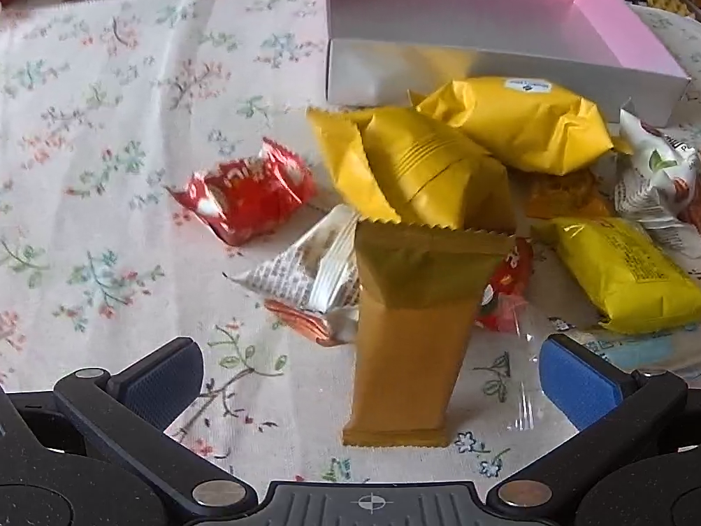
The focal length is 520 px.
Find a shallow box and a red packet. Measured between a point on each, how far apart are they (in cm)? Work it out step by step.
Shallow box: pixel (478, 5), depth: about 43.0 cm
Red packet: pixel (247, 190), depth: about 24.0 cm
Gap in the image plane: about 23.0 cm
Depth gap = 43.0 - 24.0 = 19.0 cm
Straight-line distance = sqrt(gap in the image plane^2 + depth gap^2) = sqrt(23.0^2 + 19.0^2) = 29.8 cm
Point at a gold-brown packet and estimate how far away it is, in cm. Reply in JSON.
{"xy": [415, 327], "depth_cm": 15.1}
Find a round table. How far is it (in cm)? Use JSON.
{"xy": [24, 152], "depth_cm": 27.8}
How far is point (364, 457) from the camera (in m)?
0.189
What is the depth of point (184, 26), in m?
0.374
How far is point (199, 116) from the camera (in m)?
0.309
